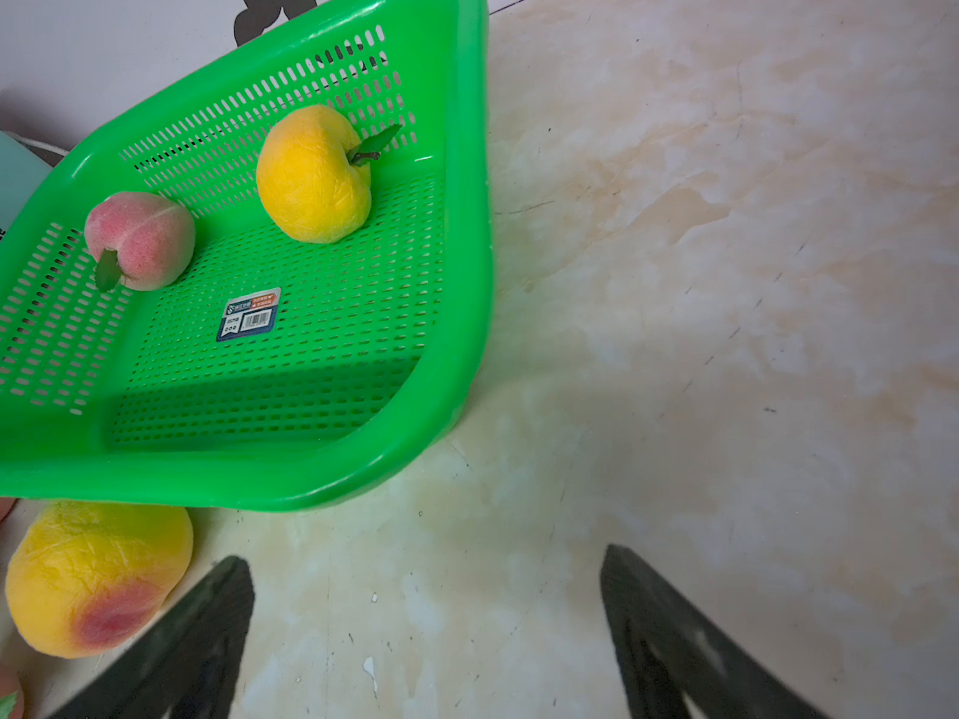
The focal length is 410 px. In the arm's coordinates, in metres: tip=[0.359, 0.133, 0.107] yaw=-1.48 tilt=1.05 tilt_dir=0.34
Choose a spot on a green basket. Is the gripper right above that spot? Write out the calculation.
Green basket: at (87, 396)
Going straight down, the gripper lands at: (518, 591)
Error right in the picture ≈ -0.316 m
Error up in the picture ≈ 0.125 m
Picture right, in the arm's axes = (cos(yaw), sin(yaw)) = (cos(-1.48), sin(-1.48)) = (0.091, -0.996)
Picture up, in the arm's axes = (-sin(yaw), cos(yaw)) = (0.996, 0.091)
Move = error right × picture right + error up × picture up = -0.316 × (0.091, -0.996) + 0.125 × (0.996, 0.091) = (0.096, 0.326) m
New position = tip + move = (0.359, 0.133) + (0.096, 0.326) = (0.455, 0.459) m
Distance to move = √(0.096² + 0.326²) = 0.340 m
Lined up (within 0.02 m)? 0.340 ≥ 0.02, so no
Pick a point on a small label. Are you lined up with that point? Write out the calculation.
Small label: at (252, 313)
Going straight down, the gripper lands at: (518, 591)
Error right in the picture ≈ -0.176 m
Error up in the picture ≈ 0.170 m
Picture right, in the arm's axes = (cos(yaw), sin(yaw)) = (cos(-1.48), sin(-1.48)) = (0.091, -0.996)
Picture up, in the arm's axes = (-sin(yaw), cos(yaw)) = (0.996, 0.091)
Move = error right × picture right + error up × picture up = -0.176 × (0.091, -0.996) + 0.170 × (0.996, 0.091) = (0.153, 0.191) m
New position = tip + move = (0.359, 0.133) + (0.153, 0.191) = (0.512, 0.324) m
Distance to move = √(0.153² + 0.191²) = 0.245 m
Lined up (within 0.02 m)? 0.245 ≥ 0.02, so no
